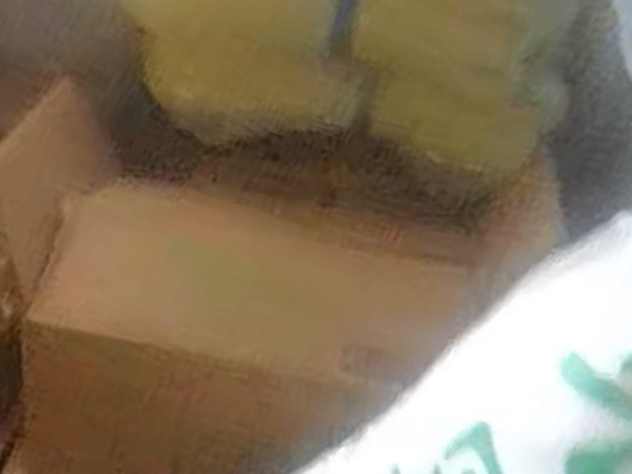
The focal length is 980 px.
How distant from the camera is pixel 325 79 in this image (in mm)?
1017

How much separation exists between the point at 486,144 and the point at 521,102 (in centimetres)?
5.2

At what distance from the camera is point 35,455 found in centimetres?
86.4

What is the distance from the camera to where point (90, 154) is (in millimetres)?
1095

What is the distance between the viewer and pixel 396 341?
0.792 m

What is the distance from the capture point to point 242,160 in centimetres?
106.0

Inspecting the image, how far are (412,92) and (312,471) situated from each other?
0.532 m

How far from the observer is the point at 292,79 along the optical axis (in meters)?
1.025

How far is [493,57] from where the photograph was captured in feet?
3.252

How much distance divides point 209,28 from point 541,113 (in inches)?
13.41

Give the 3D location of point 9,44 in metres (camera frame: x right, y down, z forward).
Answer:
(-0.348, -0.220, 1.075)

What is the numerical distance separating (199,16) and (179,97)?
94mm

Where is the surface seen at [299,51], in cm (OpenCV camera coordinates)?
(-1.8, -19.0, 100.9)

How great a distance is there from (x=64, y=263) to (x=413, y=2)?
16.80 inches

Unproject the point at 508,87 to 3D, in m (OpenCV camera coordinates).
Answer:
(0.185, -0.147, 1.000)

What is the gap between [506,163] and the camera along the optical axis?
0.998 m

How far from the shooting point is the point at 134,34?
102.4cm

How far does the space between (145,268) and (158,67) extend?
27.7 cm
